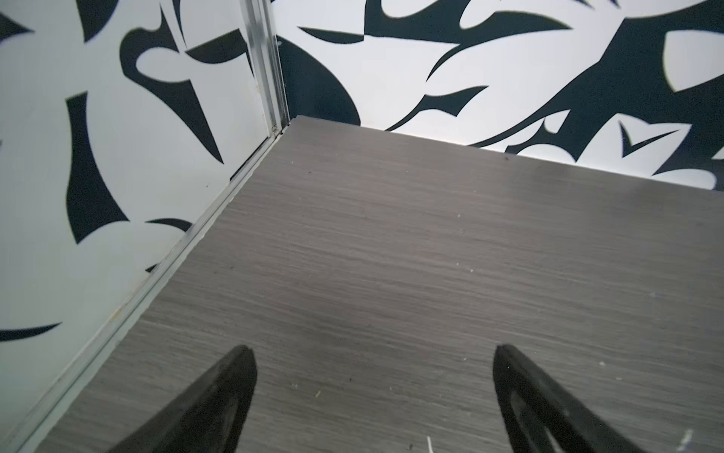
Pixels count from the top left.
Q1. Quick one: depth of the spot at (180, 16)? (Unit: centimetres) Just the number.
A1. 27.7

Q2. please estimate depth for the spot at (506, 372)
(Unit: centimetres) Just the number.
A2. 8.7

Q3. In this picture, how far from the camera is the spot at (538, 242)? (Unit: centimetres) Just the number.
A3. 29.7

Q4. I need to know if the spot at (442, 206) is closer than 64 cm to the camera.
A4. yes

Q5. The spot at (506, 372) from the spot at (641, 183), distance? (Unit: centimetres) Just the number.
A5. 48.7

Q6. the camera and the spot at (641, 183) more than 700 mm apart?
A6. no

